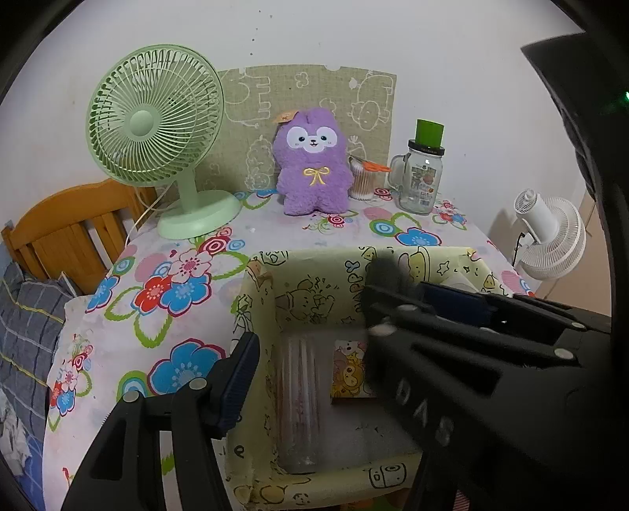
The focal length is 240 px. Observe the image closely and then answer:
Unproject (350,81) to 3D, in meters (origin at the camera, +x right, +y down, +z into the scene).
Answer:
(0.068, -0.393, 0.374)

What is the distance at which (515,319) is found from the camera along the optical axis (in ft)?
0.296

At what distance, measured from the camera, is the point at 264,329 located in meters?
0.162

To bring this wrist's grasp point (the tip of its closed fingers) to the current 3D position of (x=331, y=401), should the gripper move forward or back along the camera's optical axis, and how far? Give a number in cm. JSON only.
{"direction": "forward", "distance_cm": 4.4}

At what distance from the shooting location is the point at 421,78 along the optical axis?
364mm

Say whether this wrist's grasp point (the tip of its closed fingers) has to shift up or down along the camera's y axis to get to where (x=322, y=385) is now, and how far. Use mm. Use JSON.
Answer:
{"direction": "down", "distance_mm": 56}

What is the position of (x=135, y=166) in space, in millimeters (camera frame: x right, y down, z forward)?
(-245, -147, 234)

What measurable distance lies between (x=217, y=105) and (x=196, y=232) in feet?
0.691

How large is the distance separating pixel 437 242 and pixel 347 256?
26.3 centimetres

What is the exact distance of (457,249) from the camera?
0.184m

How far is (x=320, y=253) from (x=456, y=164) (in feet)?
1.858

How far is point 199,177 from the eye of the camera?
47.1 cm

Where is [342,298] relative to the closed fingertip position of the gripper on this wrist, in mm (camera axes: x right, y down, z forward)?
(21, -15, 66)

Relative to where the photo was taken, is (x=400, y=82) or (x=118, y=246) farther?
(x=118, y=246)

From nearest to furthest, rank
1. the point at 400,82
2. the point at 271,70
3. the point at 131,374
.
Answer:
the point at 131,374, the point at 271,70, the point at 400,82

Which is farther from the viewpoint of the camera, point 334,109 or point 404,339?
point 334,109

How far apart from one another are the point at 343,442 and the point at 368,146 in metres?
0.532

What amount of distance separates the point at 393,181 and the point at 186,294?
42.4cm

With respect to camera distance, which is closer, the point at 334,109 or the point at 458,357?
the point at 458,357

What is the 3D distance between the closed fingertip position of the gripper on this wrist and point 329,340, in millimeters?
88

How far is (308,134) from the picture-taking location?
0.377 m

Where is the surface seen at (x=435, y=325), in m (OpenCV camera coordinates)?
(0.037, 0.016, 0.069)

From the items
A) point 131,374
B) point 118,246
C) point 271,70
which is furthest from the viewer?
point 118,246

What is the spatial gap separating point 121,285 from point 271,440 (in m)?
0.320

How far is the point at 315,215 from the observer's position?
418mm

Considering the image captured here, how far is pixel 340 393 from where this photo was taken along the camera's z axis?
0.522ft

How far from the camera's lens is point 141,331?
223 mm
